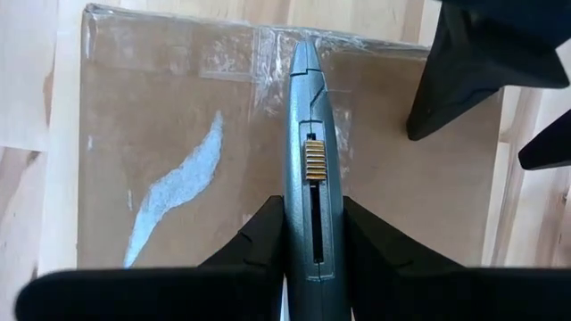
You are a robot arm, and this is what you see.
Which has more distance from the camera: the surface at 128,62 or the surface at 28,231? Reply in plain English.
I think the surface at 28,231.
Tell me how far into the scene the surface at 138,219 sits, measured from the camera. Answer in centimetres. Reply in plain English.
Roughly 14.3 cm from the viewpoint.
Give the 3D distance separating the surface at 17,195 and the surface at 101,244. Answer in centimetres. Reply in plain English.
14.6 cm or so.
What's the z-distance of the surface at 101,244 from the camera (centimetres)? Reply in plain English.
The surface at 101,244 sits about 14.2 cm away.
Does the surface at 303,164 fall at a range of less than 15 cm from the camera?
Yes.
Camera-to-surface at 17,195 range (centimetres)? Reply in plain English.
The surface at 17,195 sits about 22.5 cm away.
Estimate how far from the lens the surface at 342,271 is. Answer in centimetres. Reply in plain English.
8.0 cm.
